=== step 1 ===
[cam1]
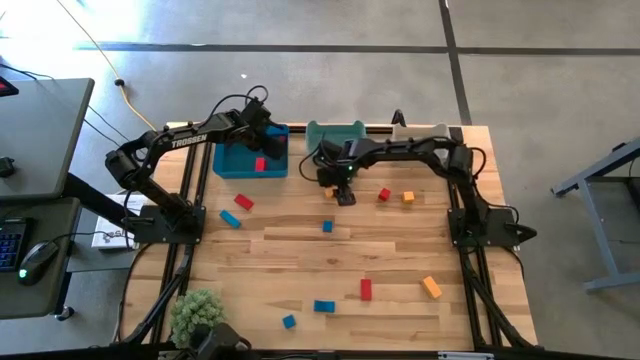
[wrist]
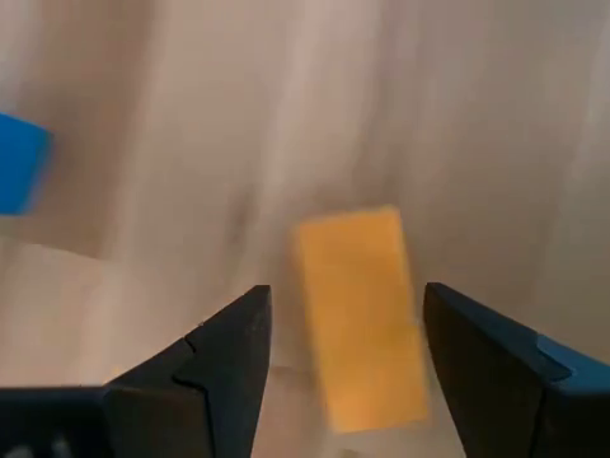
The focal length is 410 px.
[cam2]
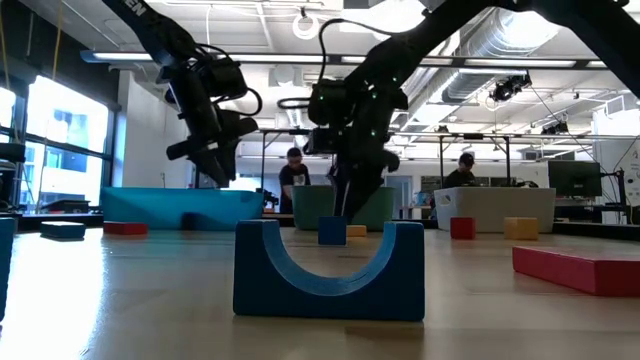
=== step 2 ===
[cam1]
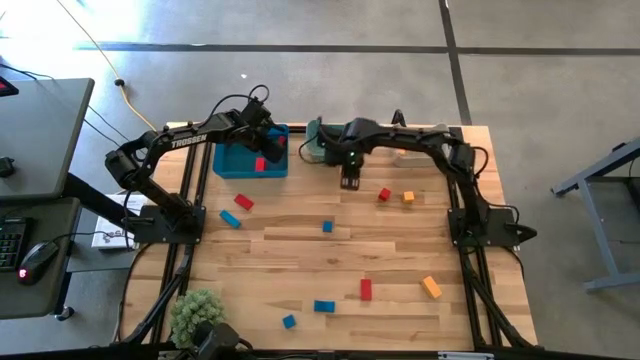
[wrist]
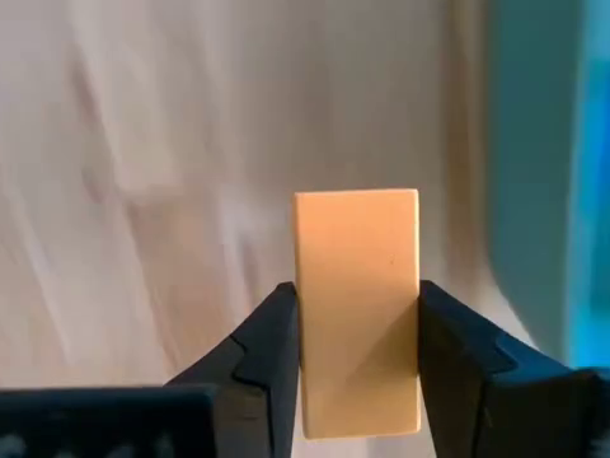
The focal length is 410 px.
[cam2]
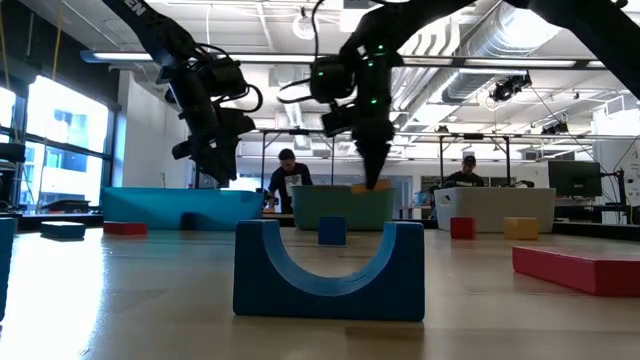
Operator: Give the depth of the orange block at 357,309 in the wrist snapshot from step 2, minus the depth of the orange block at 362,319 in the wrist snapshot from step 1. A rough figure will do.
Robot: -1 in
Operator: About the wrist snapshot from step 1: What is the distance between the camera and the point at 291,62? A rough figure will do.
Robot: 5 in
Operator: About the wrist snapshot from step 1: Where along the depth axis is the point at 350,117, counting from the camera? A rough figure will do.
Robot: 5 in
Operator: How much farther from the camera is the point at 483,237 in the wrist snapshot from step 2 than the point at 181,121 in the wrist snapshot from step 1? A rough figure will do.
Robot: 2 in
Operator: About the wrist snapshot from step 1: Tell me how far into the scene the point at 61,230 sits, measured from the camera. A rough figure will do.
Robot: 5 in
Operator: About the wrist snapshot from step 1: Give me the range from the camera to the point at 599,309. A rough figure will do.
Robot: 5 in
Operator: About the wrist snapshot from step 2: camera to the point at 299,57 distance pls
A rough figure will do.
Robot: 6 in
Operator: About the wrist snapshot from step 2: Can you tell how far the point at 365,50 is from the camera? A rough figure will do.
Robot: 6 in
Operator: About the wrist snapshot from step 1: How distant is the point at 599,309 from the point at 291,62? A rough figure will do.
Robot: 5 in
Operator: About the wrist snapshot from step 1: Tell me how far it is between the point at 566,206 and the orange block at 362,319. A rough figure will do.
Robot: 3 in
